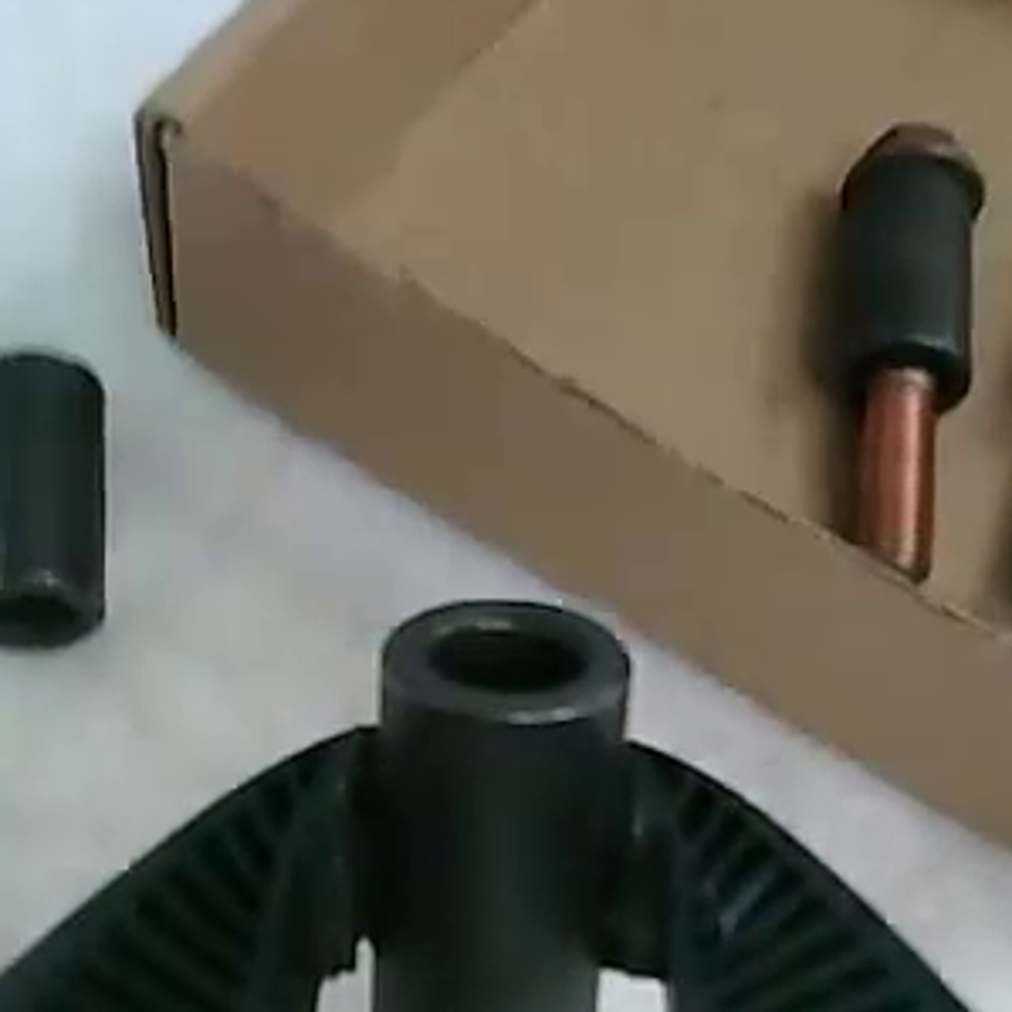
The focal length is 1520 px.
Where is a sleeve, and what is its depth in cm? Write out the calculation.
Location: (502, 902)
Edges: (378, 852), (625, 856)
Apparent span = √((625 − 378)² + (856 − 852)²) = 247 px
Actual span ≈ 1.9 cm
Distance = focal length × actual span / apparent span = 1520 × 1.9 / 247 = 11.7 cm
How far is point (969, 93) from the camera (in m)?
0.257
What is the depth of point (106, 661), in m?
0.193
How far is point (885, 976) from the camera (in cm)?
9.8
